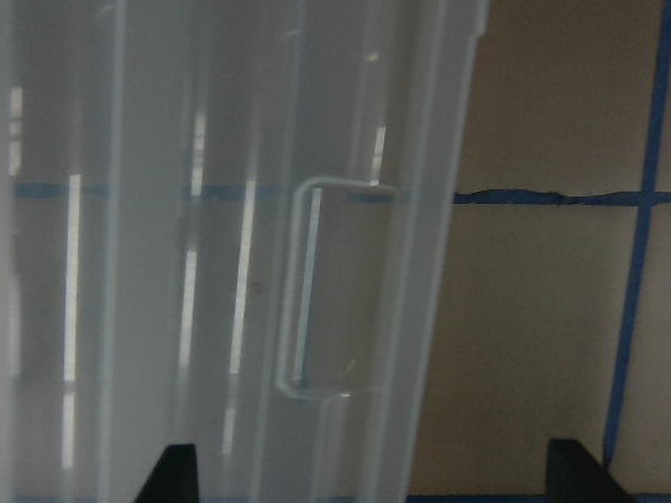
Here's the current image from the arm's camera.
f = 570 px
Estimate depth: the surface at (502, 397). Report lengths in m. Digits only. 0.425
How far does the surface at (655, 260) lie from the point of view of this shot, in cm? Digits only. 40.4
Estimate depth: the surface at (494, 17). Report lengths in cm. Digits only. 36.5
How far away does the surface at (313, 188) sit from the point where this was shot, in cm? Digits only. 38.7
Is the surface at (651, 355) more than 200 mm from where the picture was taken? Yes.
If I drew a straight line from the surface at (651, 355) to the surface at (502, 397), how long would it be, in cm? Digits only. 11.3
